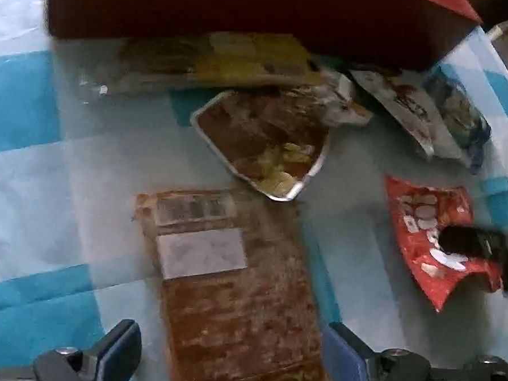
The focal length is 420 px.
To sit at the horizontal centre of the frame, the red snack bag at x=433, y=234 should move left.
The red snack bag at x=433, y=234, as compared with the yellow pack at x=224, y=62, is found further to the right in the image.
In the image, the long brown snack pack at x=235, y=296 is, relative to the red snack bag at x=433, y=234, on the left.
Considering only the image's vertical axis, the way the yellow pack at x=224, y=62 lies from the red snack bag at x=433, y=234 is up.
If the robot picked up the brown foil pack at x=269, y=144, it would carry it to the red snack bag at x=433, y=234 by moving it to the right in the frame.
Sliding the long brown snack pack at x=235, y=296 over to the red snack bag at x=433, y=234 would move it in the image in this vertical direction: up.
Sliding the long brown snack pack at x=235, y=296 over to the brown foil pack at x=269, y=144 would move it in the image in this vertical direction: up.
